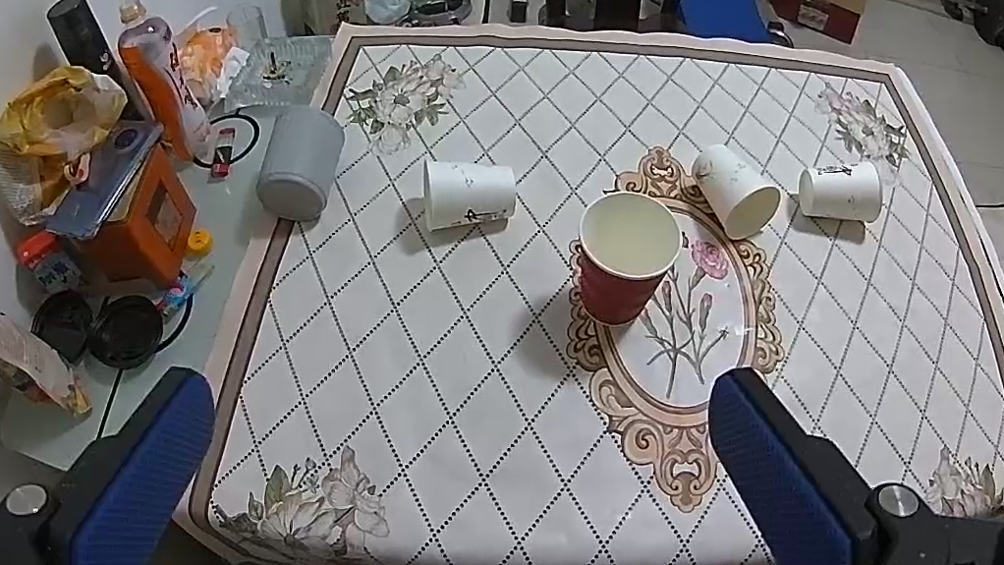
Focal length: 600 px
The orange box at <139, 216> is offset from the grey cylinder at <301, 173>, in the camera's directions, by 0.16 metres to the left, 0.05 metres down and 0.07 metres back.
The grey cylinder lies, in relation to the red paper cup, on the left side of it in the image.
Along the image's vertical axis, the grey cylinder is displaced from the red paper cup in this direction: up.
